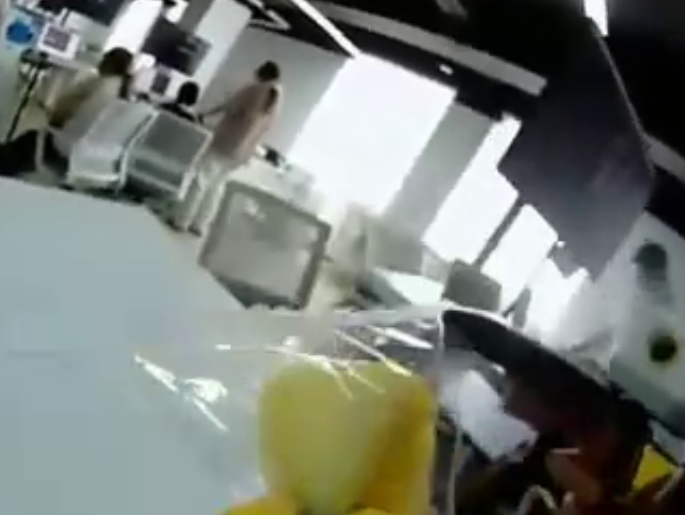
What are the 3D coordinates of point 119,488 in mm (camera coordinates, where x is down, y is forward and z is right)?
(217, 354, -210)

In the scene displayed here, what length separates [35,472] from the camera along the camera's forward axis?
30.2cm

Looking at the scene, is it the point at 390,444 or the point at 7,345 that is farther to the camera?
the point at 7,345

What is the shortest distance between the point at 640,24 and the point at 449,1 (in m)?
1.353

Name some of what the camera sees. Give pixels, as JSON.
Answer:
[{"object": "yellow silicone block", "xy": [345, 438]}]

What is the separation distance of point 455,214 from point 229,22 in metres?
3.128

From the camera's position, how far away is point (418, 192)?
3.491 metres

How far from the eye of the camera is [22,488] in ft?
0.921

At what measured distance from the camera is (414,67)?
11.936ft

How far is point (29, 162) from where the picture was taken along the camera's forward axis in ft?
6.162

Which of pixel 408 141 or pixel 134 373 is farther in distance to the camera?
pixel 408 141

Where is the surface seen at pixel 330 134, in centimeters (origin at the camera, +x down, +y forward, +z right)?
(-108.2, 392.8, -9.8)

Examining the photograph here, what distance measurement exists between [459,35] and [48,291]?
10.208ft

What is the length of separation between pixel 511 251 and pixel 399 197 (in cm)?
107.1

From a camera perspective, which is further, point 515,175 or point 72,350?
point 515,175

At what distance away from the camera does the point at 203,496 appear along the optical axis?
411mm

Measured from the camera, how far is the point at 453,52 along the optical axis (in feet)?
9.691

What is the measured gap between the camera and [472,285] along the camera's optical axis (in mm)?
905
